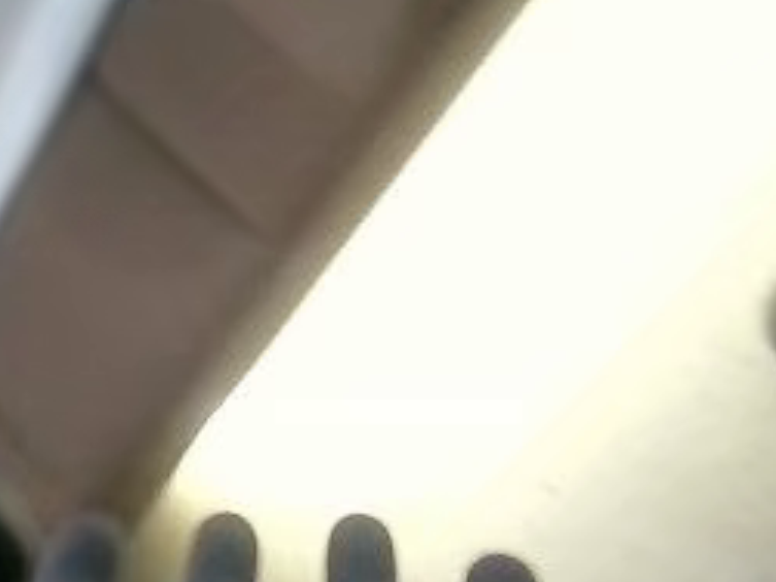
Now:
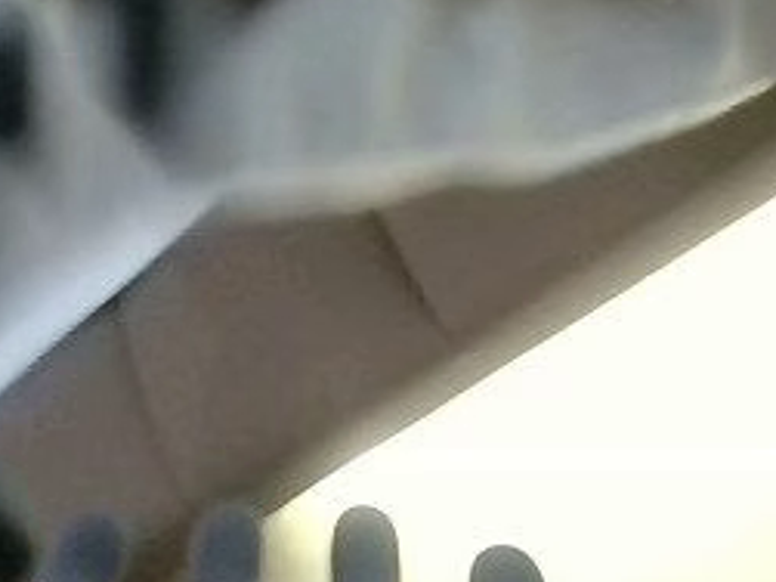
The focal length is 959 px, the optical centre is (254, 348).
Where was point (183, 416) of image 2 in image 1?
[47, 422]
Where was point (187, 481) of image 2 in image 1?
[71, 484]
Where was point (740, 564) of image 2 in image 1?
[598, 378]
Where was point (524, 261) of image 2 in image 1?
[320, 154]
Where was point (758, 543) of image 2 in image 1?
[606, 353]
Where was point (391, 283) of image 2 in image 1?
[205, 218]
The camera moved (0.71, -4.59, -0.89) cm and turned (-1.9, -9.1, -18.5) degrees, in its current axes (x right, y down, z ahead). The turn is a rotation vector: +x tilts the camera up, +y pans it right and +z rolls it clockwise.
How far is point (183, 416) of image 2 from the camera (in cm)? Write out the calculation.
Same point in image 1: (47, 422)
Lens distortion: small
With the camera's turn undone = (47, 422) rotated by (1.9, 9.1, 18.5) degrees = (193, 345)
Shift in y = 345 - 416 = -71 px
Pixels from centre = 345 - 348 = -3 px
Depth = (focal length × move down - pixels from centre × move ahead) / shift = (959 × (-4.59) - (-3) × (-0.89)) / (-71) = (-4401.81 - 2.67) / (-71) = -4404.48 / (-71) = 62.0 cm
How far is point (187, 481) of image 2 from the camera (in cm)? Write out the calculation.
Same point in image 1: (71, 484)
Lens distortion: small
With the camera's turn undone = (71, 484) rotated by (1.9, 9.1, 18.5) degrees = (196, 410)
Shift in y = 410 - 481 = -71 px
Pixels from centre = 410 - 348 = 62 px
Depth = (focal length × move down - pixels from centre × move ahead) / shift = (959 × (-4.59) - 62 × (-0.89)) / (-71) = (-4401.81 - (-55.18)) / (-71) = -4346.63 / (-71) = 61.2 cm
